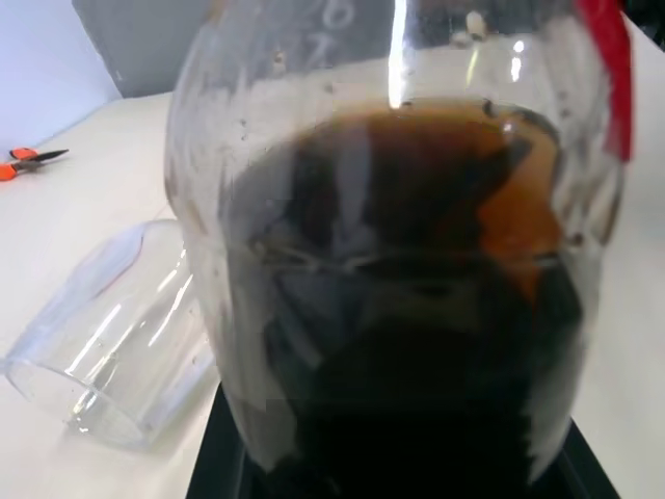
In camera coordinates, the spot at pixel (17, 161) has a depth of 0.58 metres.
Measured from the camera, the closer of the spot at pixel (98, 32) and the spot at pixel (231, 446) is the spot at pixel (231, 446).
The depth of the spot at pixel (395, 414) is 0.06 metres.
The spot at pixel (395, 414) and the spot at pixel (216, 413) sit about 0.03 metres from each other.
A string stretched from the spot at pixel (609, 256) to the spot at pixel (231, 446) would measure 0.21 metres.
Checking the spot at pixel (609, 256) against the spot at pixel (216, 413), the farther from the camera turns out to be the spot at pixel (609, 256).
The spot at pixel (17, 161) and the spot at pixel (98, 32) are 0.30 metres apart.
